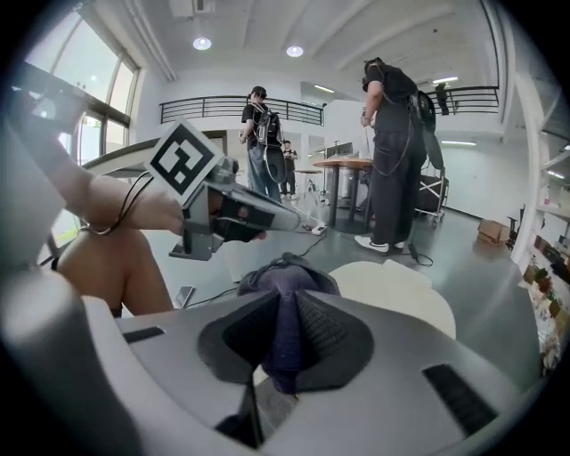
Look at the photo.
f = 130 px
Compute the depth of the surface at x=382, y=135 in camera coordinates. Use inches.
Around 28.8 in.
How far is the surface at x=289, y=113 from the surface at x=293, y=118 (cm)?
Around 22.5 cm.
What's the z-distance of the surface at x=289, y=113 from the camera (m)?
Around 4.394 m.
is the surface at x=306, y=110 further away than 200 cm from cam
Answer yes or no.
Yes.
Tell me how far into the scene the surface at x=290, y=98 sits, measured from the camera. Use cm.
Around 420.9 cm.
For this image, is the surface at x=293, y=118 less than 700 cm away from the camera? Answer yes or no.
Yes.
